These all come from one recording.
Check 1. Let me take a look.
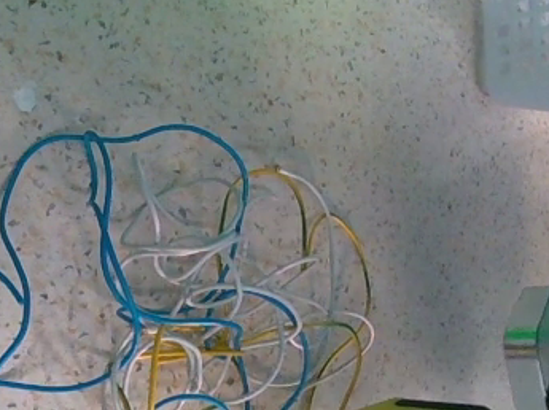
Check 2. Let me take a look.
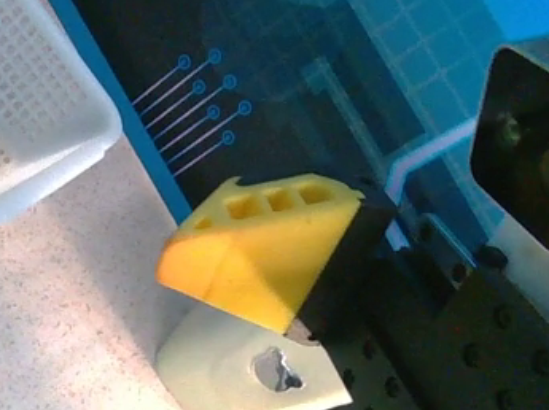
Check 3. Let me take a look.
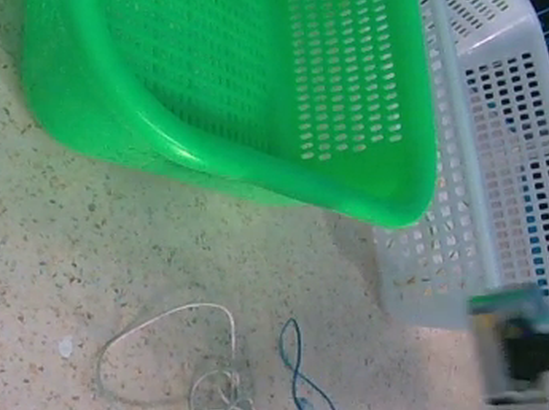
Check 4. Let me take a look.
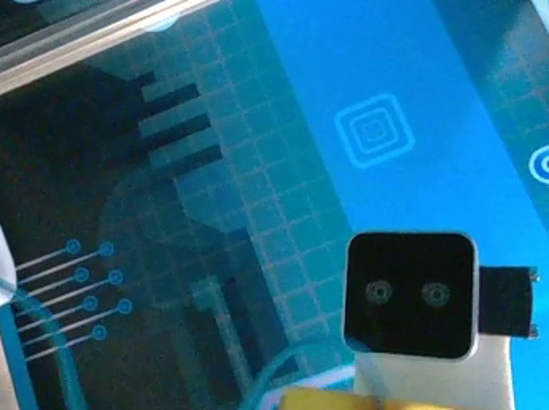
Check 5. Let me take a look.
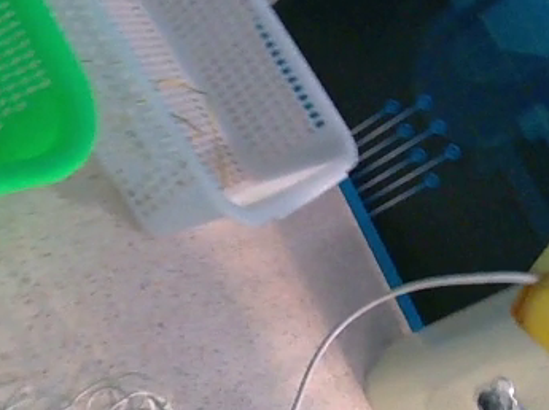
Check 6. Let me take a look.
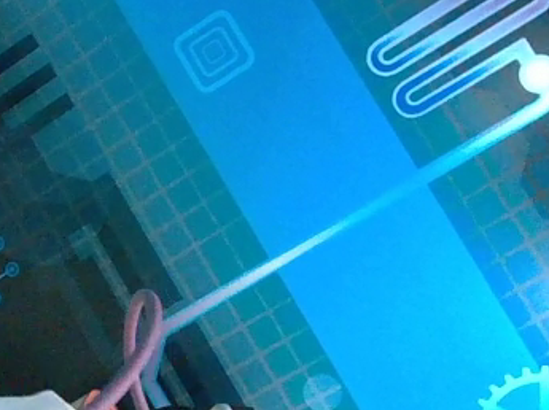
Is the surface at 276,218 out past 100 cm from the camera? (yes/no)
no
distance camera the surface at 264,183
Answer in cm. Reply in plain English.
Roughly 70.6 cm.
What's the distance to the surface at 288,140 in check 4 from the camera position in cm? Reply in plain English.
It's 74.1 cm away.
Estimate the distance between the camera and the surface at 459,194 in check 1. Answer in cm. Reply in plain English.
It's about 37.7 cm away.
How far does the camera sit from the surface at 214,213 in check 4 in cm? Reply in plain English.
Approximately 72.9 cm.
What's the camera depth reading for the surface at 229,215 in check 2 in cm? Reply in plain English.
The camera is 18.9 cm from the surface at 229,215 in check 2.
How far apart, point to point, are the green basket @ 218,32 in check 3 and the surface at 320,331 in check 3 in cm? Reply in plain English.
I get 21.1 cm.
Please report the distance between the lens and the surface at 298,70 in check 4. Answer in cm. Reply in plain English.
75.9 cm.
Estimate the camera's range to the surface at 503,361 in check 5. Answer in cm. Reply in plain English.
The surface at 503,361 in check 5 sits about 54.4 cm away.
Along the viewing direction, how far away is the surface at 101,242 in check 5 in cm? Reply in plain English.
That's 45.3 cm.
